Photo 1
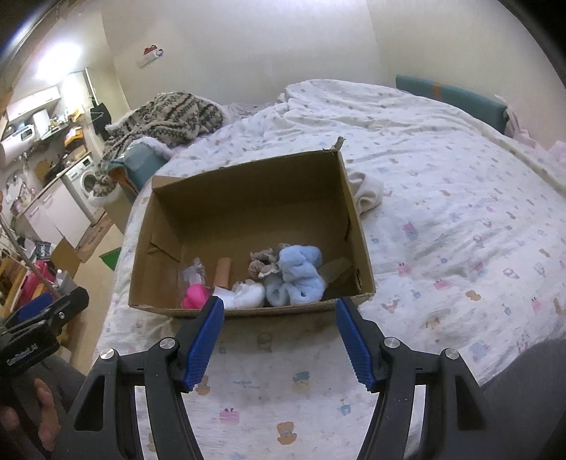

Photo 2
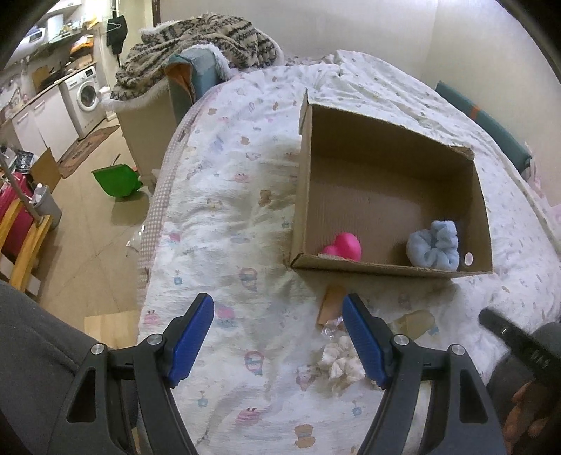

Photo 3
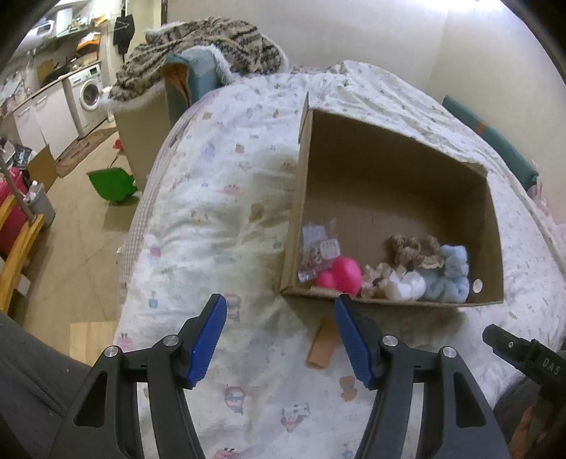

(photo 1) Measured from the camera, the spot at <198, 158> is 707 millimetres away.
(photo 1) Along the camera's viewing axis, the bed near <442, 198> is 334 millimetres out.
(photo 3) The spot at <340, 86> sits 735 millimetres from the camera.
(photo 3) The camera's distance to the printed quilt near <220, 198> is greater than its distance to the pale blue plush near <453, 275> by 95 millimetres.
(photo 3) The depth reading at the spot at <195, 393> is 156 millimetres.
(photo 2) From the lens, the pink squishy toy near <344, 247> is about 239 millimetres away.
